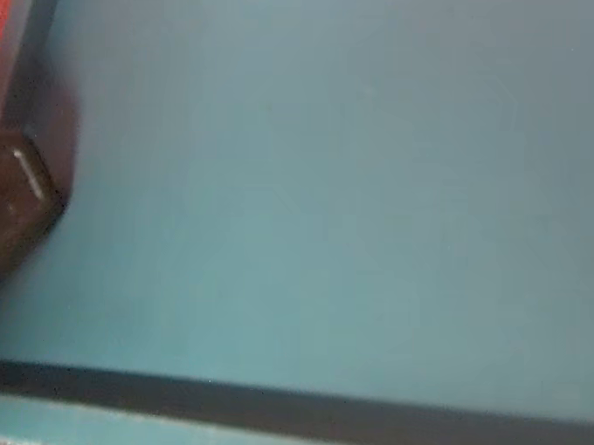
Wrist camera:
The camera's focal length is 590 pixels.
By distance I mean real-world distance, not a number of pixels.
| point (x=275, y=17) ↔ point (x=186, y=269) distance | 4 centimeters |
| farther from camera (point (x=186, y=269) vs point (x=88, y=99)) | Point (x=88, y=99) |
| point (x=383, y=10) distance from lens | 8 centimeters |
